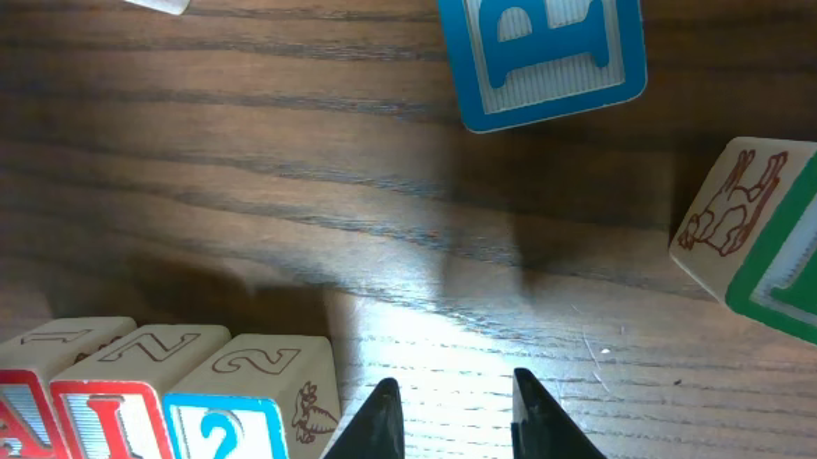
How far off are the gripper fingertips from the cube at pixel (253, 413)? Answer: 43 mm
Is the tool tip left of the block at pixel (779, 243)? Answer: yes
